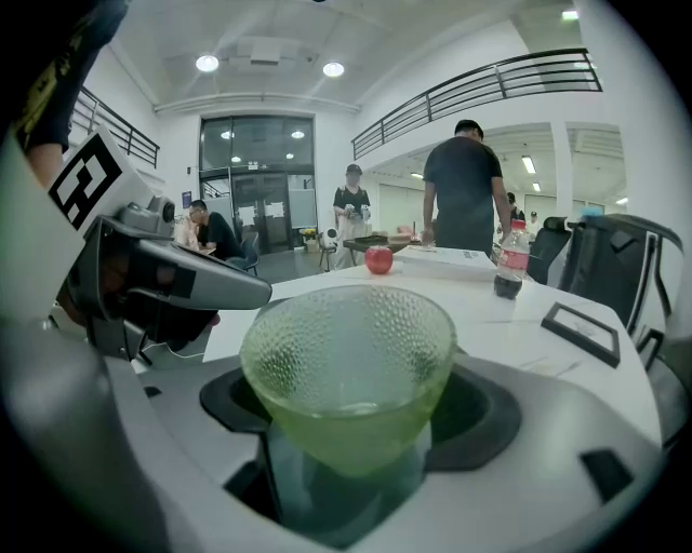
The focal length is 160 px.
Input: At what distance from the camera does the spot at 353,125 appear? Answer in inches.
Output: It's roughly 184.3 inches from the lens.
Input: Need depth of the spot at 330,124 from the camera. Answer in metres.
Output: I'd say 4.415 metres.
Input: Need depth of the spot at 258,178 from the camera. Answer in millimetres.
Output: Estimated at 4399 millimetres.
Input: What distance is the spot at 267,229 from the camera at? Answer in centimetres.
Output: Around 501.0 centimetres.
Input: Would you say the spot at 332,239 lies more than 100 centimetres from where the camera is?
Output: Yep.
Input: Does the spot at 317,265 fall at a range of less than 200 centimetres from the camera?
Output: Nope.
